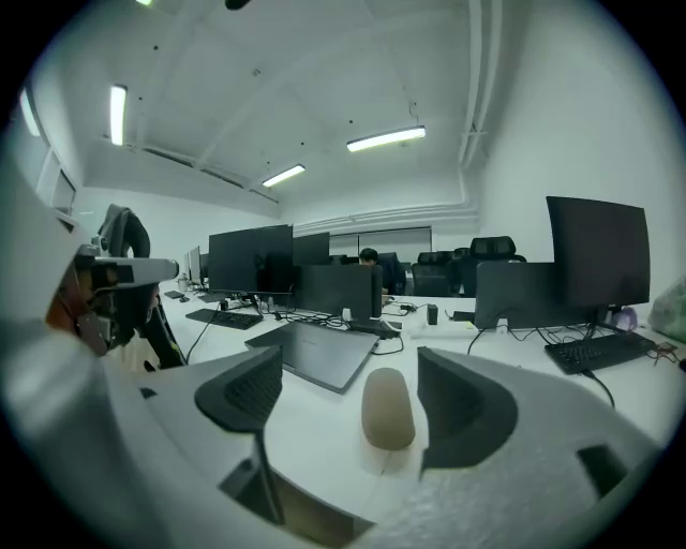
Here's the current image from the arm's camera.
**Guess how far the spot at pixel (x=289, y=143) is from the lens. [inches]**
It's 104.9 in away.

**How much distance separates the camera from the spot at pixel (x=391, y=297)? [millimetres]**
Somewhere near 1162 mm.

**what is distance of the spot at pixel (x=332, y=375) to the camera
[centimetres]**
It's 31.5 cm away.

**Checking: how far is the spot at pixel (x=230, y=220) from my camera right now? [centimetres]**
Somewhere near 373.7 cm.

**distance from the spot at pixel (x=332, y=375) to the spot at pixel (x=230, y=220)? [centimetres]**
About 483.6 cm, straight-line.

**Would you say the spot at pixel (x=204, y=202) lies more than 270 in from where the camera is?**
no

